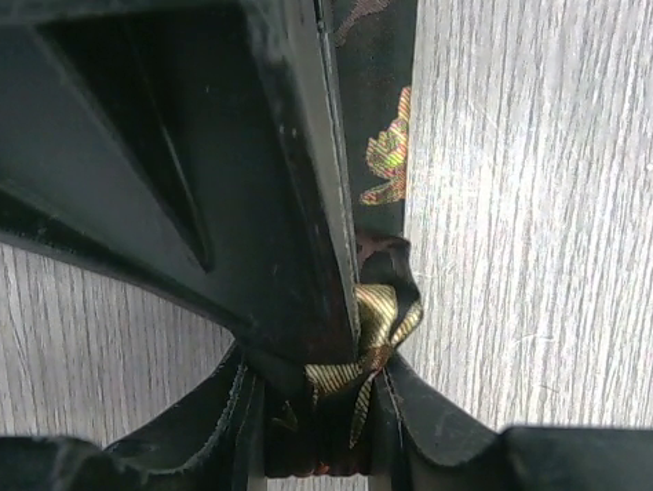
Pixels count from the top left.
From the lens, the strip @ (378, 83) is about 14 cm away.
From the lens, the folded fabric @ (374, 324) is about 11 cm away.
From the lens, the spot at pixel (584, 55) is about 14 cm away.
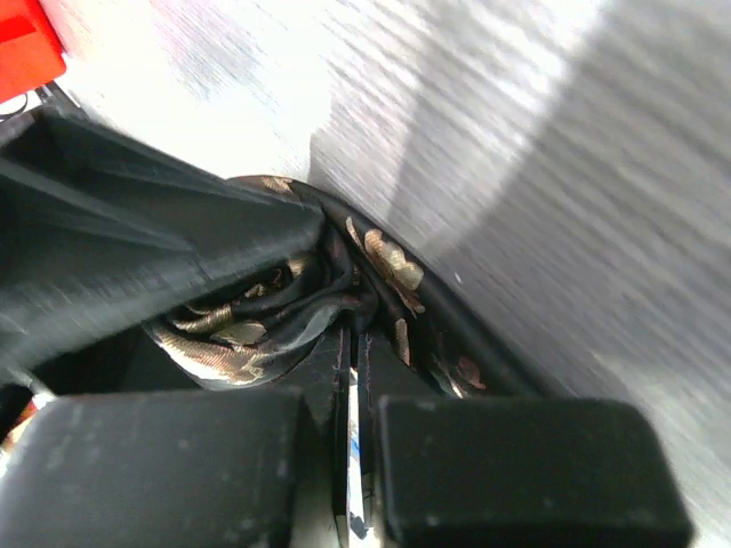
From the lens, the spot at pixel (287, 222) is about 12 cm away.
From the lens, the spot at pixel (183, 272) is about 11 cm away.
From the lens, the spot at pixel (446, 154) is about 9 cm away.
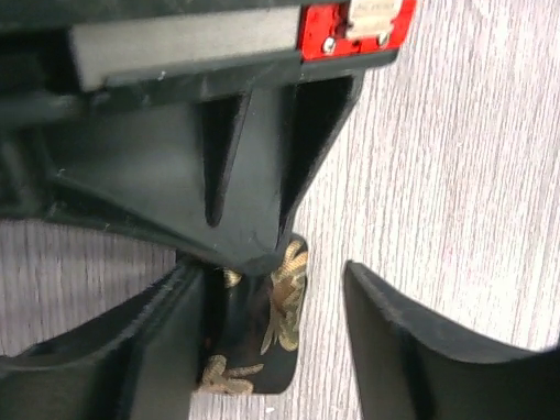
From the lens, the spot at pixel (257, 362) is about 14 cm away.
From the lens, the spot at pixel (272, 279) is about 14 cm away.
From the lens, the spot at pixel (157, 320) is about 9 cm away.
